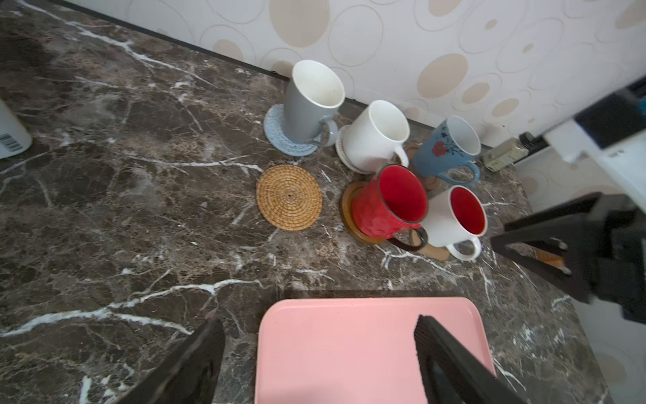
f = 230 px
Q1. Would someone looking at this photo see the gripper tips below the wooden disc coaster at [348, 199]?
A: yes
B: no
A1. A: yes

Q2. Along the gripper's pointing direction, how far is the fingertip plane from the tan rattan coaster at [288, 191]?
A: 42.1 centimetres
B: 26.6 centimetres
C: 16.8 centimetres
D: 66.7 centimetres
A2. B: 26.6 centimetres

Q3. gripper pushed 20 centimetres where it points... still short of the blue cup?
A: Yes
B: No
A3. A: Yes

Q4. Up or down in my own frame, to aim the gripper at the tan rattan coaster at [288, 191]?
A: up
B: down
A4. B: down

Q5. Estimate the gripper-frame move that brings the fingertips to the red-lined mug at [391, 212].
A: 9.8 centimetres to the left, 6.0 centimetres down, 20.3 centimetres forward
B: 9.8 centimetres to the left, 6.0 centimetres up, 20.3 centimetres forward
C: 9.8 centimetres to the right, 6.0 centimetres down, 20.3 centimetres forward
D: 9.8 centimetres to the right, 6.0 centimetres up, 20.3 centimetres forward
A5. C: 9.8 centimetres to the right, 6.0 centimetres down, 20.3 centimetres forward

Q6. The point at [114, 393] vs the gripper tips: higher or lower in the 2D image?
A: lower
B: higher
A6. A: lower

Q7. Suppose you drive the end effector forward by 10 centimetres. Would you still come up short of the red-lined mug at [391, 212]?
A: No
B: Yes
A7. B: Yes

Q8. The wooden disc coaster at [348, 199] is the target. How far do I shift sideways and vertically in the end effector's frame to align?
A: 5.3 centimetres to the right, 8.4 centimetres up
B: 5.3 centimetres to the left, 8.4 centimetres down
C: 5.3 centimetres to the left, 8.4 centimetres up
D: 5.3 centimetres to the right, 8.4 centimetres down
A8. D: 5.3 centimetres to the right, 8.4 centimetres down

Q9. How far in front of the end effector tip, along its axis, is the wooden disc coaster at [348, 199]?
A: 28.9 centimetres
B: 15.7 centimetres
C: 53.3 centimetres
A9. A: 28.9 centimetres

